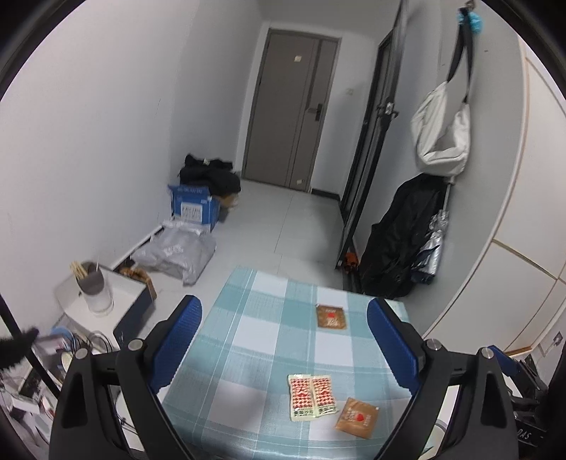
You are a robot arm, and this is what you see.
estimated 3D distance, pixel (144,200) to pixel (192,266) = 1.5 ft
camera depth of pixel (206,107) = 4.4 ft
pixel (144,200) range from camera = 3.2 ft
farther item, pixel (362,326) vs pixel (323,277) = Pixel (323,277)
